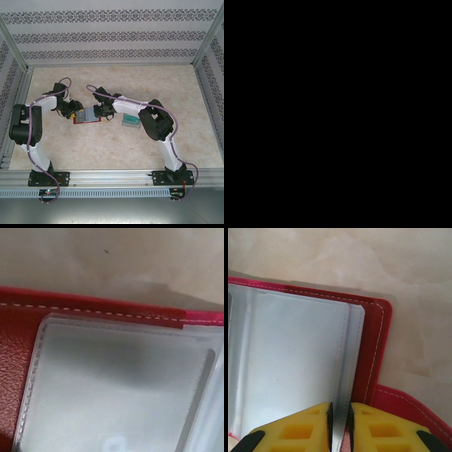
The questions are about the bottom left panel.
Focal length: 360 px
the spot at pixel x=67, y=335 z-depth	3.4 in
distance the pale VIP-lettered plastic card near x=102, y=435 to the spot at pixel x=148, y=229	2.3 in
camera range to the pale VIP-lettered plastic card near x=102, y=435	4.1 in
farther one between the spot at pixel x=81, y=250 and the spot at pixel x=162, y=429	The spot at pixel x=162, y=429
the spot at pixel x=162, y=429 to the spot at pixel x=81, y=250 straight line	2.5 in
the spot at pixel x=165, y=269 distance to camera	4.0 in
